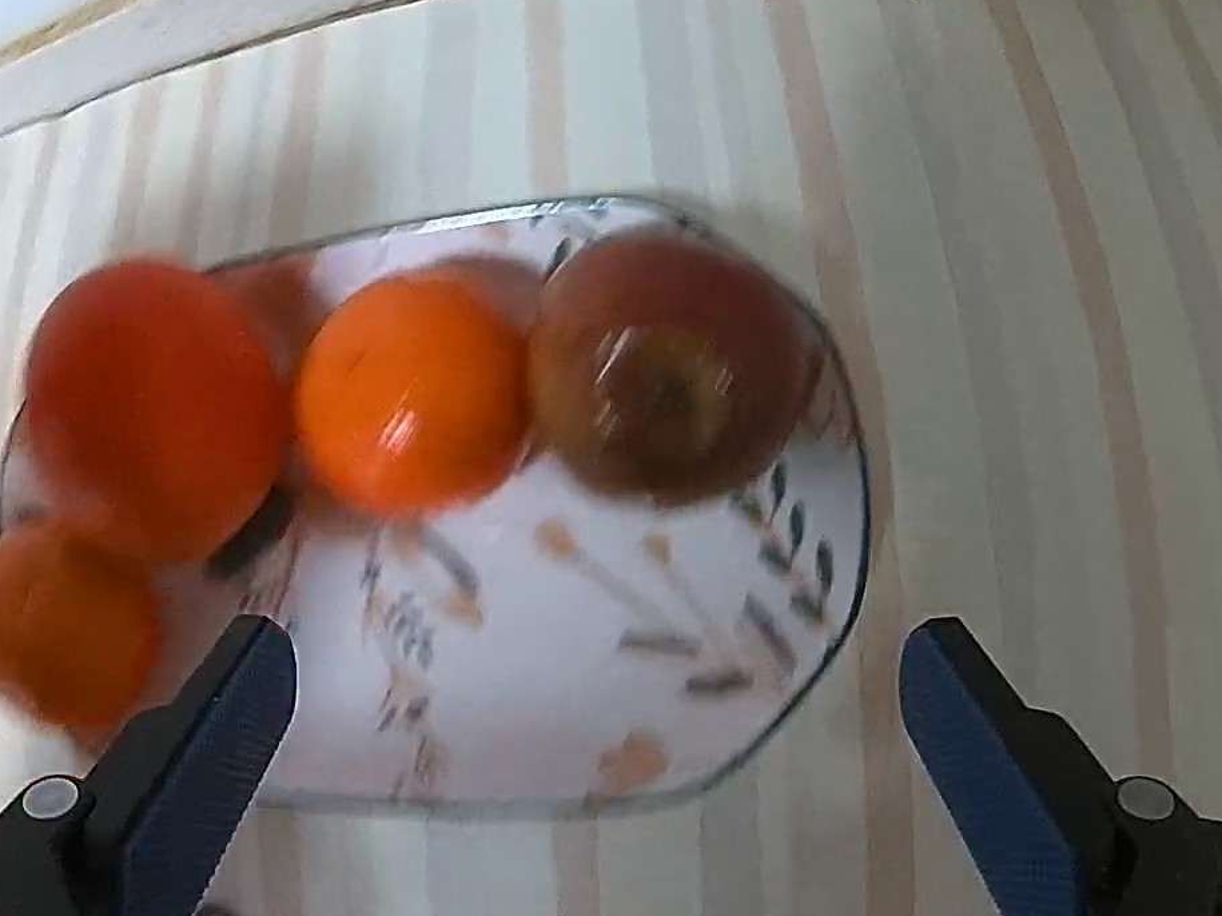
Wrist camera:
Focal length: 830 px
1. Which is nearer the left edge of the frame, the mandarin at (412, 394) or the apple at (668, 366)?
the mandarin
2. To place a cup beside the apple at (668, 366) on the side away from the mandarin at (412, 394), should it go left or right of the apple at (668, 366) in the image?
right
